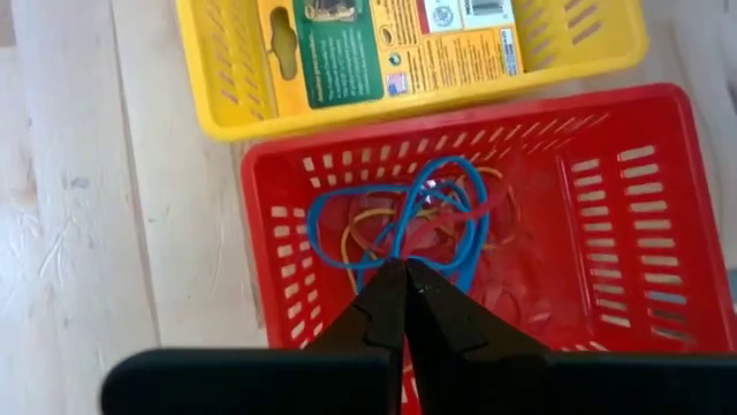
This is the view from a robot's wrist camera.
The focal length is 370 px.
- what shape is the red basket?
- Rectangular with rounded corners
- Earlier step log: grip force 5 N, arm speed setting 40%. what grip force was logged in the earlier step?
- The logged grip force was 5 N.
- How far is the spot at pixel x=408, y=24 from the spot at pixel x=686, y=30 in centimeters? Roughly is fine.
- Roughly 15 centimetres.
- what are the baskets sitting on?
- Pale, worn wooden planks
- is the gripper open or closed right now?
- The gripper looks closed, with its fingertips together.
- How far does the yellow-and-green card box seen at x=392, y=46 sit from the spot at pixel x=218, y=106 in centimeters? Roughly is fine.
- About 8 centimetres, straight-line.
